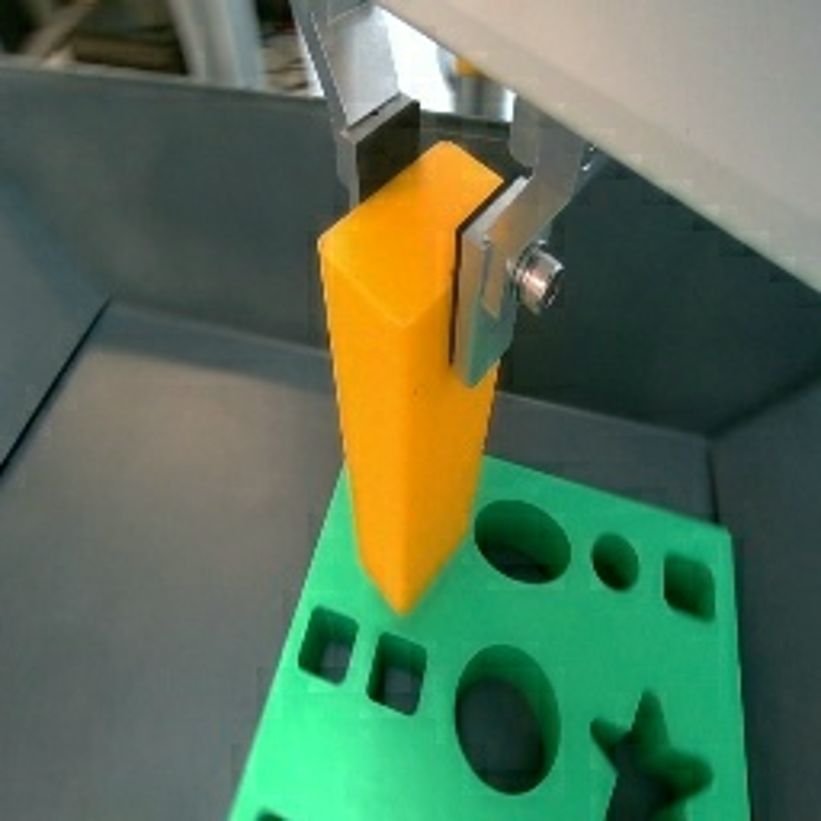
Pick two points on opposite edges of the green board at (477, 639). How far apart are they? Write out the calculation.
Physical size ~ 23.8 cm
Edge pixels: (290, 639), (736, 639)
Size in pixels = 736 - 290 = 446 px
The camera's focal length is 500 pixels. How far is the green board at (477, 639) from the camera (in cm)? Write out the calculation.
Distance = focal length * physical size / size in pixels = 500 * 23.8 / 446 = 26.7 cm
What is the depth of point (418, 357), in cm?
12.2
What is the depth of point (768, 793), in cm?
27.0
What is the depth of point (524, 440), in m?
0.382
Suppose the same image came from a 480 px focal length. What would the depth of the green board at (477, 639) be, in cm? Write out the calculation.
Distance = focal length * physical size / size in pixels = 480 * 23.8 / 446 = 25.6 cm
